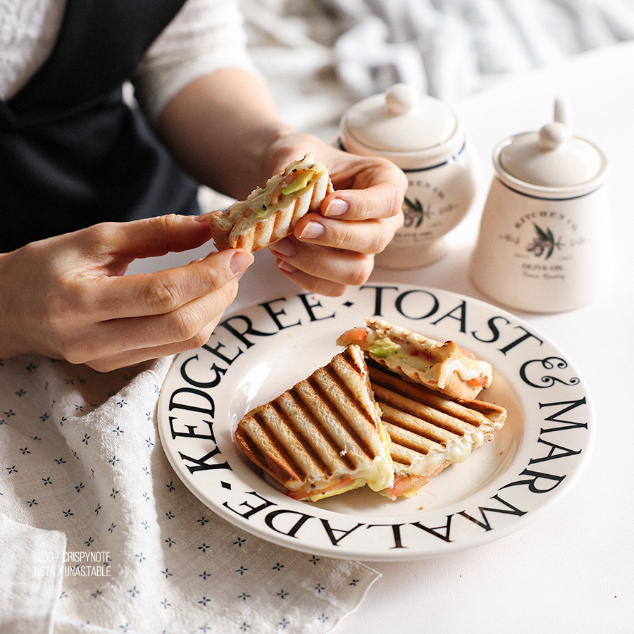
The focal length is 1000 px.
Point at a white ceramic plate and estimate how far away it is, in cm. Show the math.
Location: (363, 513)
Endpoints: (158, 414), (592, 439)
Apparent span = √((592 − 158)² + (439 − 414)²) = 435 px
Real span ≈ 27.4 cm
Depth = focal length × real span ÷ apparent span = 1000 × 27.4 ÷ 435 = 63.0 cm
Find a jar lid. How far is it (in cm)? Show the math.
Location: (402, 127)
Endpoints: (342, 120), (461, 134)
Apparent span = √((461 − 342)² + (134 − 120)²) = 120 px
Real span ≈ 8.8 cm
Depth = focal length × real span ÷ apparent span = 1000 × 8.8 ÷ 120 = 73.3 cm
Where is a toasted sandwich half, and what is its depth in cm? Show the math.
Location: (321, 433)
Endpoints: (253, 461), (377, 409)
Apparent span = √((377 − 253)² + (461 − 409)²) = 134 px
Real span ≈ 8.2 cm
Depth = focal length × real span ÷ apparent span = 1000 × 8.2 ÷ 134 = 61.2 cm
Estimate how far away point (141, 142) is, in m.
0.88
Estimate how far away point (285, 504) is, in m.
0.59
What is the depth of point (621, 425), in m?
0.66
